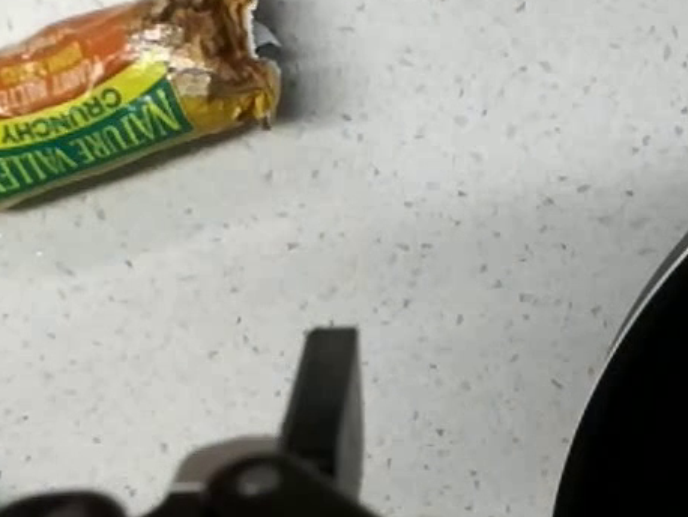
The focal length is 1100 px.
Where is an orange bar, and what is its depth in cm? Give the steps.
Location: (72, 87)
Endpoints: (46, 27), (101, 176)
Span in pixels = √((101 − 46)² + (176 − 27)²) = 159 px
Real span ≈ 4.2 cm
Distance from the camera = focal length × real span / span in pixels = 1100 × 4.2 / 159 = 29.1 cm
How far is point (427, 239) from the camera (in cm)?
32.1
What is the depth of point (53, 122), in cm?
29.1
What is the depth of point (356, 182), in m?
0.318
